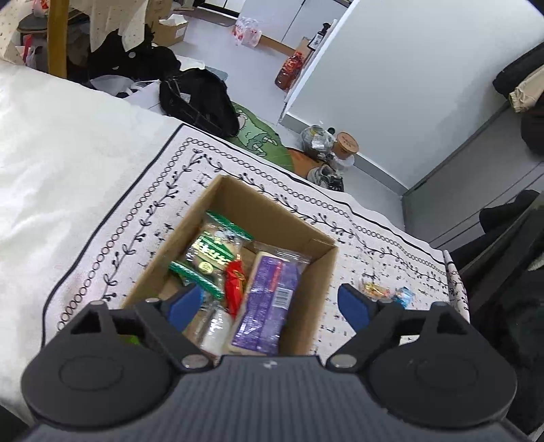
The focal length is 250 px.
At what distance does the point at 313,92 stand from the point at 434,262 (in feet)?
3.360

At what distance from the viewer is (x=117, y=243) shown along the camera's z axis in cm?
26.2

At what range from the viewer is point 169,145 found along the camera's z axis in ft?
1.203

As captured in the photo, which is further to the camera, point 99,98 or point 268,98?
point 268,98

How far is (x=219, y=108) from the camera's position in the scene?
93.9 centimetres

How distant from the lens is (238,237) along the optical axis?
0.273 m

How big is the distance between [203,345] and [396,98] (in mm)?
1304

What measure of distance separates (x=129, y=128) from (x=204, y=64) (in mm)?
1279

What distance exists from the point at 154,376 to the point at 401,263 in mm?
460

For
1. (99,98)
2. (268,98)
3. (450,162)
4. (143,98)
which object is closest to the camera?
(99,98)

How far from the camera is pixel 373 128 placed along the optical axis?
120.0 centimetres

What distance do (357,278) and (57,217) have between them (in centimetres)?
44.3

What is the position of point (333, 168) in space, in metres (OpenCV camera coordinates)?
(0.330, -0.302, 1.260)

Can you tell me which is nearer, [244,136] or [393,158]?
[244,136]

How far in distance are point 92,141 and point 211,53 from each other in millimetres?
1611

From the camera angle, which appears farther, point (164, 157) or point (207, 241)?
point (164, 157)

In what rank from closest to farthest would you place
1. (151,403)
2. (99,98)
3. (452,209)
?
(151,403) < (99,98) < (452,209)

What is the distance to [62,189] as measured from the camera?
256 millimetres

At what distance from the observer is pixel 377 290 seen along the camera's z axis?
360 millimetres

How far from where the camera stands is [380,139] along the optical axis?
4.064 ft

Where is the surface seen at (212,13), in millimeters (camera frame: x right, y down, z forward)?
(-630, -2339, 1987)

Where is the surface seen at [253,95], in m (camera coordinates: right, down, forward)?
(-0.095, -0.775, 1.353)

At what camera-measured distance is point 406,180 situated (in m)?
1.387
